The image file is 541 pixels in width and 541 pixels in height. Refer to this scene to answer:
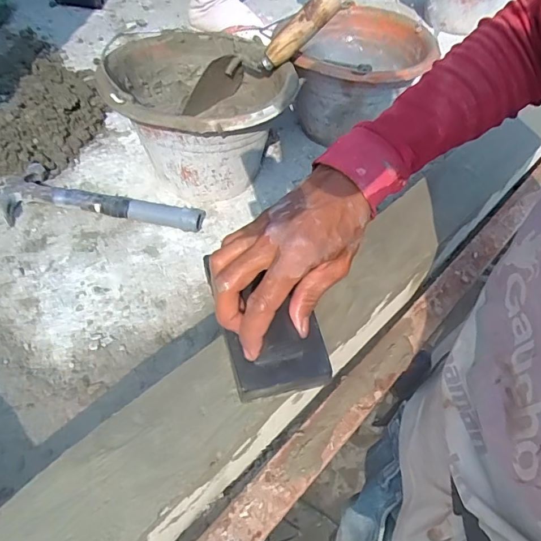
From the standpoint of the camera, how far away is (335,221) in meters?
0.323

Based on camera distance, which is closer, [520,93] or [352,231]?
[352,231]

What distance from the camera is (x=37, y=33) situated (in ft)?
3.210

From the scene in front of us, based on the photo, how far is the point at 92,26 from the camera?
1032 millimetres

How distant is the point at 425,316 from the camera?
461 mm

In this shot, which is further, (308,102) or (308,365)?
(308,102)

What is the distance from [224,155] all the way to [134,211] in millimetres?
147

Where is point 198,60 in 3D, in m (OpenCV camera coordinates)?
(-0.108, -0.318, 0.666)

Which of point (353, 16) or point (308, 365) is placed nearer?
point (308, 365)

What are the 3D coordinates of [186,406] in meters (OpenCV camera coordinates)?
(-0.061, 0.100, 0.329)

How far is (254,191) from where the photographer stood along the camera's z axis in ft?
2.222

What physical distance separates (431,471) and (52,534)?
29.4cm

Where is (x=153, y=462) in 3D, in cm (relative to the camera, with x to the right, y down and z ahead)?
(-7.8, 12.8, 29.8)

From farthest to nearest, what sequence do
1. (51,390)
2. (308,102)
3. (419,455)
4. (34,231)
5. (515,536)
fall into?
1. (308,102)
2. (34,231)
3. (51,390)
4. (419,455)
5. (515,536)

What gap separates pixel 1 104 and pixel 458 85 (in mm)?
768

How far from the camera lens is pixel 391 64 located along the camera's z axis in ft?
2.430

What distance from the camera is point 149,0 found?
3.868 ft

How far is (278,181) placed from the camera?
69.1cm

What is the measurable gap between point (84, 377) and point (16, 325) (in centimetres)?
10.9

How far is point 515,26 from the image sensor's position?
1.175 feet

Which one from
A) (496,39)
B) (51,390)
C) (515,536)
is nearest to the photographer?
(515,536)

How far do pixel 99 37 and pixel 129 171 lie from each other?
51.4 cm

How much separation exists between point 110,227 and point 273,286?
37.6 cm
